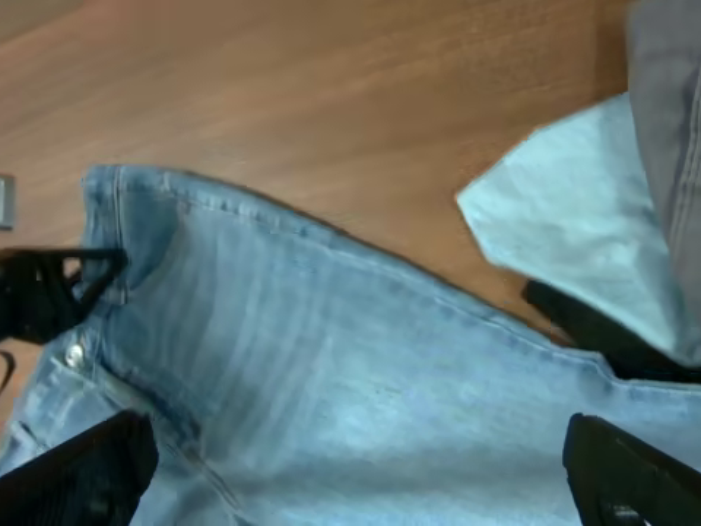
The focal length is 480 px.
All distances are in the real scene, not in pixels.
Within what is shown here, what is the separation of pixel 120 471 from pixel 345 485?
306 mm

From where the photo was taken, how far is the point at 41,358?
1.561ft

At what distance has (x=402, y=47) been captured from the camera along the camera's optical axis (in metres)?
0.36

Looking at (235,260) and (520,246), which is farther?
(235,260)

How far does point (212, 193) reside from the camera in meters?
0.42

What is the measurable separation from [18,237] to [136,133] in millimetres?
182

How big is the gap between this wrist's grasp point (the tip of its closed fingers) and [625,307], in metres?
0.25

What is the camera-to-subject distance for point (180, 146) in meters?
0.43

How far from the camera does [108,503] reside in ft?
0.27

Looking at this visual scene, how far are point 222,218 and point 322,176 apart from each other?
0.321 ft

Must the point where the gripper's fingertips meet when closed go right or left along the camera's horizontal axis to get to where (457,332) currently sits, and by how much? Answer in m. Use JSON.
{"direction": "right", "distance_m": 0.075}

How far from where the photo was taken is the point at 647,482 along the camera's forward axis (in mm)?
69

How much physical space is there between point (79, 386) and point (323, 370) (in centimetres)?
25.6

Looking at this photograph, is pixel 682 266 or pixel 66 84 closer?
pixel 682 266

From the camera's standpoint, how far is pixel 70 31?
489 millimetres

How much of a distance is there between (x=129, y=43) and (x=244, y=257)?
25.1 cm

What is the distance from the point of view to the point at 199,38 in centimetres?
43.0

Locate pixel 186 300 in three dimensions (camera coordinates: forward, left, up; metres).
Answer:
(0.420, 0.144, -0.033)

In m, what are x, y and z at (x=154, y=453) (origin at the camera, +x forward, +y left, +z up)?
(0.099, 0.041, -0.040)

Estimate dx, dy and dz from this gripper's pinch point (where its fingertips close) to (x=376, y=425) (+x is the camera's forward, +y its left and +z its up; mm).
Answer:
(258, -18, -87)

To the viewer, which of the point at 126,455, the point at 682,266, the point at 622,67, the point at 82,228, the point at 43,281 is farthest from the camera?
the point at 82,228

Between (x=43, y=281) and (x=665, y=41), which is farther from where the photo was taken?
(x=43, y=281)

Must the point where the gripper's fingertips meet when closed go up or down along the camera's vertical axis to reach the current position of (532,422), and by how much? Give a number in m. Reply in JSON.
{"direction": "down", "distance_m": 0.073}

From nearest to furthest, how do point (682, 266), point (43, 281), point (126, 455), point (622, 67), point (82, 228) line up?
point (126, 455) < point (682, 266) < point (622, 67) < point (43, 281) < point (82, 228)

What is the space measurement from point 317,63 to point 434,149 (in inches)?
4.92

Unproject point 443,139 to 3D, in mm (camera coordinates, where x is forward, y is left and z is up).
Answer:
(347, -68, 91)

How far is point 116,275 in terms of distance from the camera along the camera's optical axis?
0.43 meters
